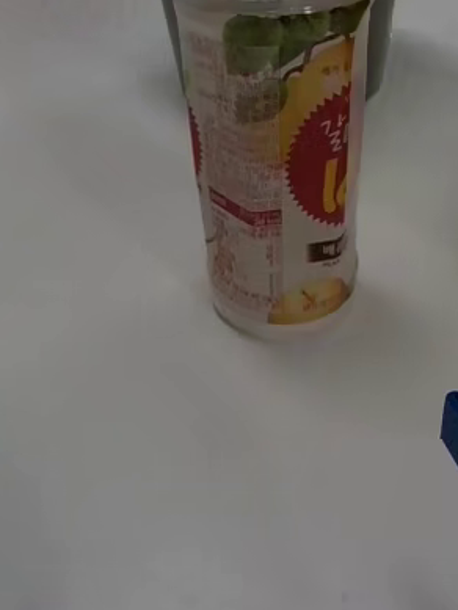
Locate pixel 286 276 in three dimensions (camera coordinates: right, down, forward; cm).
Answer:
(2.3, -1.2, 24.8)

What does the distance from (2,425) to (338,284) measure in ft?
0.478

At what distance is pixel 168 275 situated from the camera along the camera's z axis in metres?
0.311

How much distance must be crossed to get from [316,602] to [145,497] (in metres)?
0.065

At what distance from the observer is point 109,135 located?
42.9 cm

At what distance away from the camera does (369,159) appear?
1.250 ft

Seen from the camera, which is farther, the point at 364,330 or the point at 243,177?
the point at 364,330

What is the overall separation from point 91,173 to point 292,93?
22.2 cm

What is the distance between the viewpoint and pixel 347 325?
0.919 ft

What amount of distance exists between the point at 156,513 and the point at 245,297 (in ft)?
0.301

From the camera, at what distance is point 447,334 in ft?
0.891

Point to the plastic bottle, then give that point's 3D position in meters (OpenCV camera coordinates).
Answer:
(275, 68), at (0.015, -0.075, 0.190)

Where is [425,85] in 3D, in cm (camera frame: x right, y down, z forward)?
(14.7, -16.4, 44.8)

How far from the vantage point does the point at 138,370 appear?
0.866 ft

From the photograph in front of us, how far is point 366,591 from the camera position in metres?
0.195

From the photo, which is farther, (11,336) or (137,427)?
(11,336)

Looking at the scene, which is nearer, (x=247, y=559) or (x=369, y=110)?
(x=247, y=559)

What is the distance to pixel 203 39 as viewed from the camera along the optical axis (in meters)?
0.191
